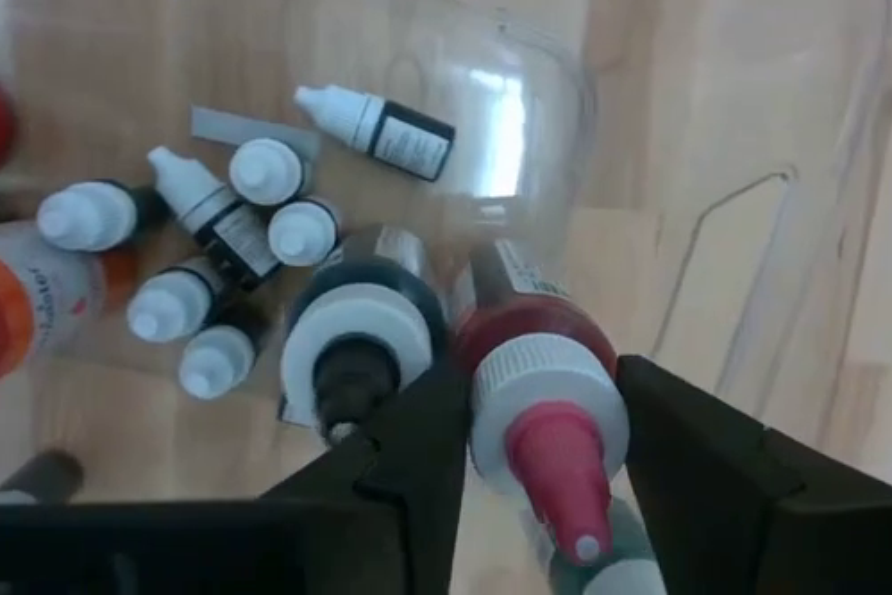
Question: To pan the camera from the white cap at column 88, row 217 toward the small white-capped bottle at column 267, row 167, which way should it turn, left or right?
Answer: right

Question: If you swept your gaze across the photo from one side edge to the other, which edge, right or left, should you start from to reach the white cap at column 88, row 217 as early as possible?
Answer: left

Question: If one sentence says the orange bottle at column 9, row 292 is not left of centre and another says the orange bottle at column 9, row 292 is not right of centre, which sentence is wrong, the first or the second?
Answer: the first

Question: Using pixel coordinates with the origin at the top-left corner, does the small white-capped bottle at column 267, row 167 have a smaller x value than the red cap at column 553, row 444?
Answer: yes

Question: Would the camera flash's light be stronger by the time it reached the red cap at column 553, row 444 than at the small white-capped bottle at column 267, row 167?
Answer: yes

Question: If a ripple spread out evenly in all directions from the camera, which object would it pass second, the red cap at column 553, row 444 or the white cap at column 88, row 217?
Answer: the white cap

